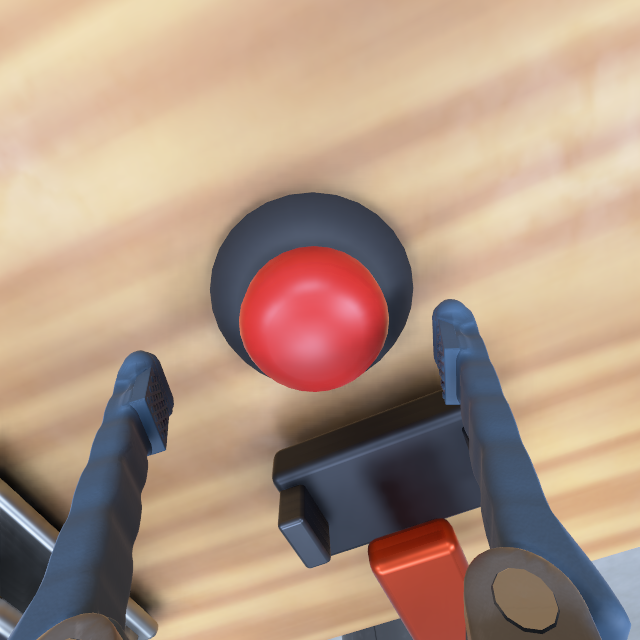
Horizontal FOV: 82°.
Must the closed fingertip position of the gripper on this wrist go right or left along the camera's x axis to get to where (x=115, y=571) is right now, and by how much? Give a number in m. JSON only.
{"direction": "left", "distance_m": 0.039}

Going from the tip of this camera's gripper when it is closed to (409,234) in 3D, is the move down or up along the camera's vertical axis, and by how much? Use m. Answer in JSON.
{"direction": "up", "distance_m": 0.062}

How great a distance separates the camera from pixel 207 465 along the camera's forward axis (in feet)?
0.837

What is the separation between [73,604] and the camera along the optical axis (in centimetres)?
7.2

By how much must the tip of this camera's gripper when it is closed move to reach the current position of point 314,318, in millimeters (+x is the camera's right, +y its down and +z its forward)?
(8, -17, -24)

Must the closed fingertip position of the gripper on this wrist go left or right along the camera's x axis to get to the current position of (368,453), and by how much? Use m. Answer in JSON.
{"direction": "right", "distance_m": 0.037}

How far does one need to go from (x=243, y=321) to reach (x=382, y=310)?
0.198 feet

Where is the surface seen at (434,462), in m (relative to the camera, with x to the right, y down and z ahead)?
(0.065, 0.081, 0.211)

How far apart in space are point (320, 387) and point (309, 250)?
62mm

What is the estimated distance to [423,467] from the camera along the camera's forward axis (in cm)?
21.2

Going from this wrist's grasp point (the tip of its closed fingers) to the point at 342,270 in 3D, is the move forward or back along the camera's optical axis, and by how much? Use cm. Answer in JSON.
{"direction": "back", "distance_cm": 2.5}

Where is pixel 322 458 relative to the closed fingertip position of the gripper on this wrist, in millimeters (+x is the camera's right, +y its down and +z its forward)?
(11, 63, 34)

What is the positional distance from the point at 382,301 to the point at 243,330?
0.203ft

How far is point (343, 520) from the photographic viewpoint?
22.7 cm

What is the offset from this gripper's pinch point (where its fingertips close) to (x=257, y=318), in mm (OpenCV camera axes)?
(-16, -17, -22)

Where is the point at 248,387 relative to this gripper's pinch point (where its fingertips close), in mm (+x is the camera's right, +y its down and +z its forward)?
(-35, 26, 56)

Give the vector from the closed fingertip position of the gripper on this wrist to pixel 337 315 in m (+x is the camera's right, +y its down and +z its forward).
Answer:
(0.017, -0.018, -0.025)

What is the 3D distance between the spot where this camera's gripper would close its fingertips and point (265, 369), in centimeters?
1.9

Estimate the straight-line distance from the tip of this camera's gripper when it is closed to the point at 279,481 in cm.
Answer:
8.6

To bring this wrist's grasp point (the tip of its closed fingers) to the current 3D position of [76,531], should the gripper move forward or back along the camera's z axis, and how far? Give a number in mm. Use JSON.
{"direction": "back", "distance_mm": 88}
